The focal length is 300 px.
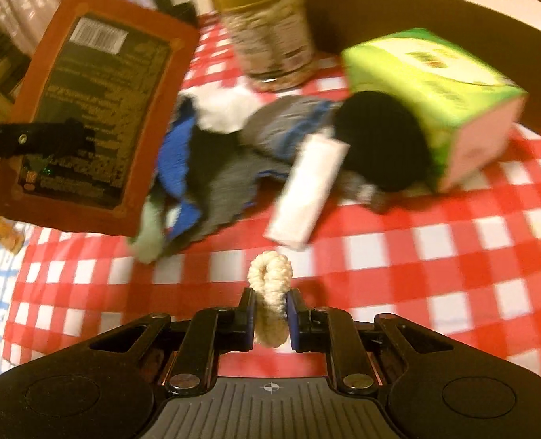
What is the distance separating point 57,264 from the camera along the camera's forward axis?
10.96 inches

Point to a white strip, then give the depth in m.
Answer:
(305, 192), 0.222 m

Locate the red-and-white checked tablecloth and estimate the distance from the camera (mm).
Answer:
(450, 267), 183 mm

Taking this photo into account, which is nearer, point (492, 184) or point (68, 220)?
point (68, 220)

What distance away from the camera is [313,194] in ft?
0.721

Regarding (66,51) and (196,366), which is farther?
(66,51)

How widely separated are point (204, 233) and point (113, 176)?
0.107 metres

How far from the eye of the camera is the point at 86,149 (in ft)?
0.453

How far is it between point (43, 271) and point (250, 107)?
309mm

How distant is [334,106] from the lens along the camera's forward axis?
0.265 meters

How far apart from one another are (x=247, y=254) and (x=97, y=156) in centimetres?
13.5

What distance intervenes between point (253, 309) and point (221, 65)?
41.5cm

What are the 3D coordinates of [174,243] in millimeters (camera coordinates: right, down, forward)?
(-86, 21, 255)

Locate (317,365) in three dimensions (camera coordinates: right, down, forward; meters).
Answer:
(0.030, 0.095, 0.175)

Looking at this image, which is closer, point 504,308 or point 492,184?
point 504,308

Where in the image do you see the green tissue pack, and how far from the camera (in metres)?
[429, 78], 0.171 metres

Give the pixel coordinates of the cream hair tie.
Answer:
(269, 299)

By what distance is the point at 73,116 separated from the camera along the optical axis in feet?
0.413

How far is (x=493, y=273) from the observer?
169 millimetres

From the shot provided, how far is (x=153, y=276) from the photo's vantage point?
0.795ft

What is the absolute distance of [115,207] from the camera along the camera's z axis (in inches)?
6.51
